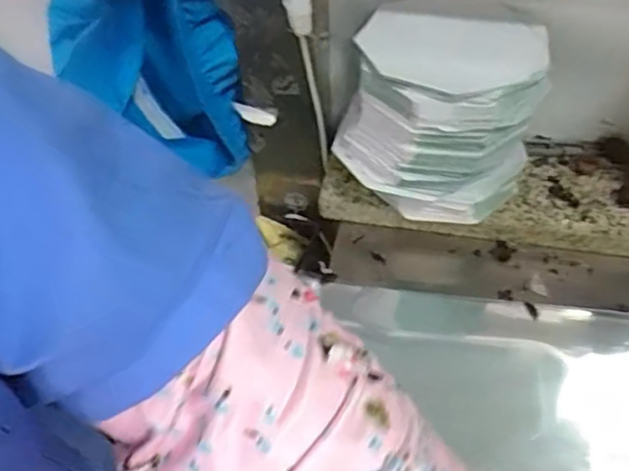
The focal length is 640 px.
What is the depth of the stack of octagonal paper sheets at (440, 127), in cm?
59.9
